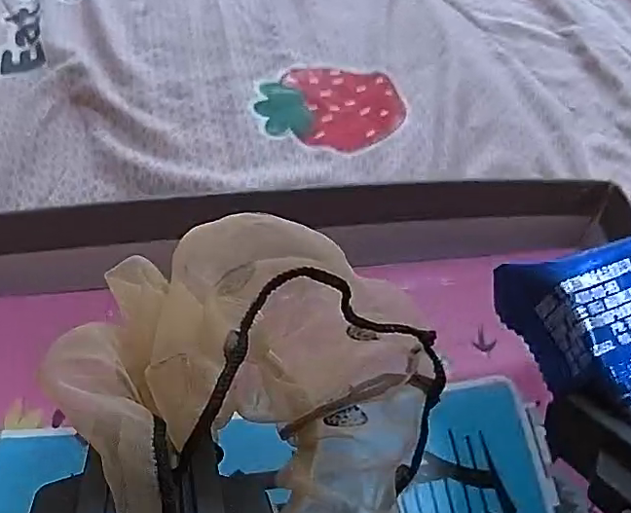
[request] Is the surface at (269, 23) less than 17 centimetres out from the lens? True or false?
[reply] False.
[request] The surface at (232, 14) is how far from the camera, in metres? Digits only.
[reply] 0.289
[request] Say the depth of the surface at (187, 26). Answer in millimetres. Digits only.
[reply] 277
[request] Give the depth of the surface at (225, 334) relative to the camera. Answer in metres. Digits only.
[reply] 0.101
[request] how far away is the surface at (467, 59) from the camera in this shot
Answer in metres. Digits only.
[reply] 0.305
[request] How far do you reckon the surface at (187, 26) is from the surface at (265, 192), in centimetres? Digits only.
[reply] 13.6
